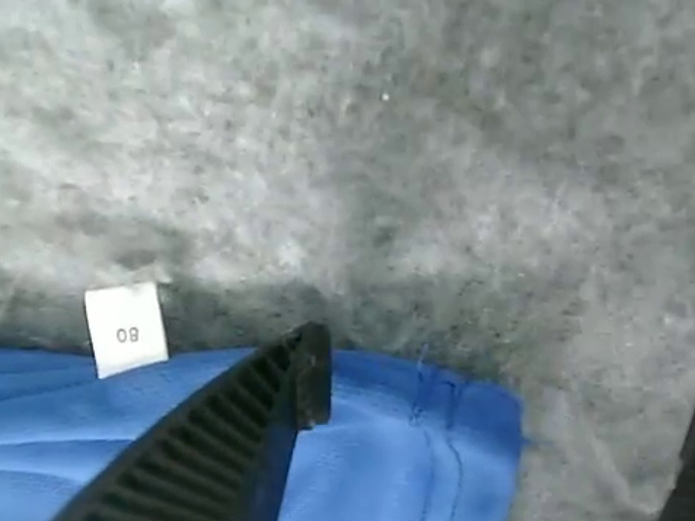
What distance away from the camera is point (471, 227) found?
123 mm

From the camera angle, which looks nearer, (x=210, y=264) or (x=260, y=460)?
(x=260, y=460)

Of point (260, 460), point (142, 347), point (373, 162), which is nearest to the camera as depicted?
point (260, 460)

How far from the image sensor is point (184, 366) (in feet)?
0.457

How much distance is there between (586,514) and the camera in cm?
16.5

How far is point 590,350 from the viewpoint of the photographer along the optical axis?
0.137 metres

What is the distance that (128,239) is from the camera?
0.425 feet

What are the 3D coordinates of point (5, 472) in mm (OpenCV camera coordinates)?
(-75, 46, 149)

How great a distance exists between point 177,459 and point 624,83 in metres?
0.090

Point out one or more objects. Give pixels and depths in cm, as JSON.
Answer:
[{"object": "small white label", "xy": [127, 331], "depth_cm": 13.9}]

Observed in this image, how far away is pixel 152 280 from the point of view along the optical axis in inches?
5.29

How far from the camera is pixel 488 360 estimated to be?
14.0 cm

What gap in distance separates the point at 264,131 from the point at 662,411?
105mm

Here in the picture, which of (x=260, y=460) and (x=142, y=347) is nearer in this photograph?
(x=260, y=460)

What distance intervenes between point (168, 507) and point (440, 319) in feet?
0.221

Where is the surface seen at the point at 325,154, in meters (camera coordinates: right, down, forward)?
(-0.004, -0.019, 0.117)

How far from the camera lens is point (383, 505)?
15.2 centimetres

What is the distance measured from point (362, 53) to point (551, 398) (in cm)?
8.6
